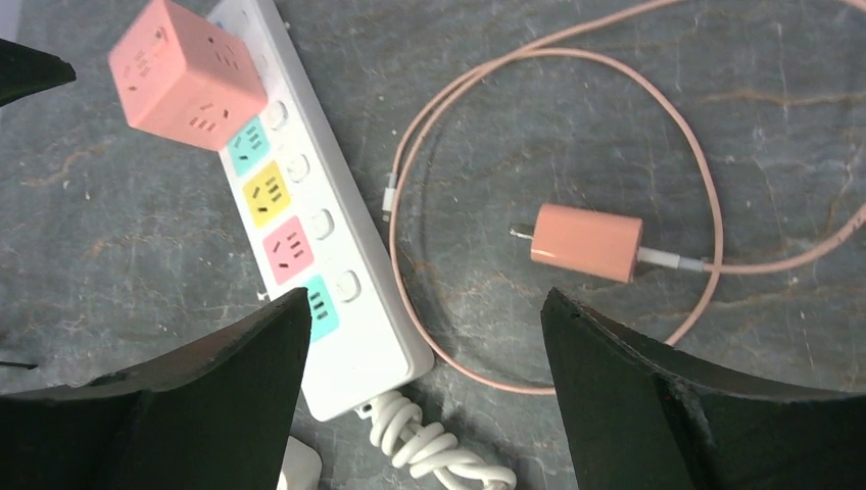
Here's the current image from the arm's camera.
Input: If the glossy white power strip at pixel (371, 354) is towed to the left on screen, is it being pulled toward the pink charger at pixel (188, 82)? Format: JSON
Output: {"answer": "yes"}
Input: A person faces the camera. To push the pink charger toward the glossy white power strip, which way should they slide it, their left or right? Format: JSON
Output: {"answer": "left"}
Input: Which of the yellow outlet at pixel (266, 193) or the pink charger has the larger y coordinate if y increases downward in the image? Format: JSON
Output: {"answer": "the yellow outlet"}
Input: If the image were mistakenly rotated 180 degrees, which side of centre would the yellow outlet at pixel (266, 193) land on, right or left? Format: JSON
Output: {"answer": "right"}
